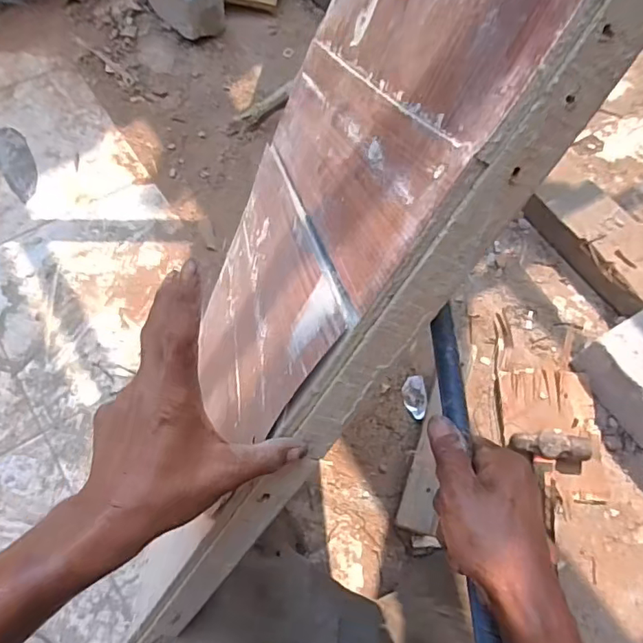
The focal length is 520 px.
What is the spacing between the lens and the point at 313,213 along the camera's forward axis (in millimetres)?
452

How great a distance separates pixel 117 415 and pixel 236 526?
15.1 centimetres

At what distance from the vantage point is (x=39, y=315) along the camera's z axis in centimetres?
90.7

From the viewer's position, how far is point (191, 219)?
1.040m

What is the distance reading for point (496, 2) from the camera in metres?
0.309

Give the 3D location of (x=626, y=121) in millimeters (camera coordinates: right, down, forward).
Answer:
(638, -410, 1192)

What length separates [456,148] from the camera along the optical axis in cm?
29.5

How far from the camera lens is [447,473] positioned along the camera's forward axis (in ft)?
1.188

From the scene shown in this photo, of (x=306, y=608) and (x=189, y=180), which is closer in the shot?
(x=306, y=608)

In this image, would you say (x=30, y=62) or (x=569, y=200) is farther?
(x=30, y=62)

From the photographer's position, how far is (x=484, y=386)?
88.8cm

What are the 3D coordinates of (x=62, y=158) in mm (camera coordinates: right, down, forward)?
(-544, -333, 1100)

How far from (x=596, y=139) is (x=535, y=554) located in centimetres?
108.5

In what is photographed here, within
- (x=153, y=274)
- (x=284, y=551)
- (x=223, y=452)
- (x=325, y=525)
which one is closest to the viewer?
(x=223, y=452)

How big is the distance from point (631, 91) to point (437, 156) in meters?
1.186

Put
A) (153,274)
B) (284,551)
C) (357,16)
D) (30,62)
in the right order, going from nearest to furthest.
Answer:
1. (357,16)
2. (284,551)
3. (153,274)
4. (30,62)

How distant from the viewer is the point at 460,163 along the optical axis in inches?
11.30

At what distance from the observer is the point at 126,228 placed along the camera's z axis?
1016 millimetres

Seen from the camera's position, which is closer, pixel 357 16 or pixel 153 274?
pixel 357 16

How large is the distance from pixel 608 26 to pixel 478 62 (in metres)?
0.067

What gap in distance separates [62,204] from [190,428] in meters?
0.889

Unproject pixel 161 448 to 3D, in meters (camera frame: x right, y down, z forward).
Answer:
(-0.099, 0.080, 0.307)

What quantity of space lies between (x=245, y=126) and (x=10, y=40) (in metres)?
0.627
